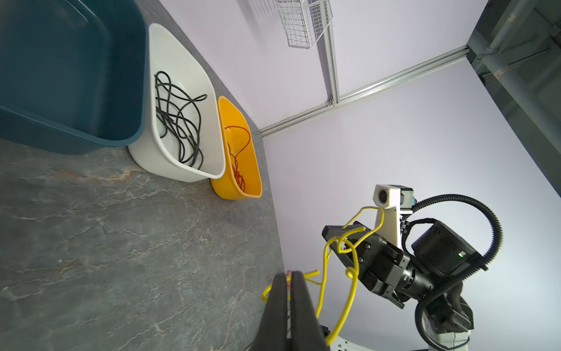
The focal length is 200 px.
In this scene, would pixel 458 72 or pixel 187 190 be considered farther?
pixel 458 72

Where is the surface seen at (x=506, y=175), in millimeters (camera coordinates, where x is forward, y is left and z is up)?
(689, -777, -7)

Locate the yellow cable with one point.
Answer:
(325,258)

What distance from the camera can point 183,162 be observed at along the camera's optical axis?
1.218 ft

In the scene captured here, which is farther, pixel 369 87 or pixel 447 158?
pixel 369 87

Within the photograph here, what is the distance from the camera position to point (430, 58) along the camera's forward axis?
852 millimetres

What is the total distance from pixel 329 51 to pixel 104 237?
29.58 inches

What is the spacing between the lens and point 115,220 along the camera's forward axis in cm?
24.0

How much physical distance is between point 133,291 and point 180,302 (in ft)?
0.25

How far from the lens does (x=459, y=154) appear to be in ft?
2.46

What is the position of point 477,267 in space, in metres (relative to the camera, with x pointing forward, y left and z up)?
(0.276, -0.272, -0.124)

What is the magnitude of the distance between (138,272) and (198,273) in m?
0.11

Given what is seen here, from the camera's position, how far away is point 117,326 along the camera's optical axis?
21.2 centimetres

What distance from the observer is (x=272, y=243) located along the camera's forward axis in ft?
2.28

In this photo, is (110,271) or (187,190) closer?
(110,271)

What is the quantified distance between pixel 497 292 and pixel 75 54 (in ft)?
3.64

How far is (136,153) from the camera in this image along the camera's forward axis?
0.895ft

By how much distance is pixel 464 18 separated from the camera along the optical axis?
715mm
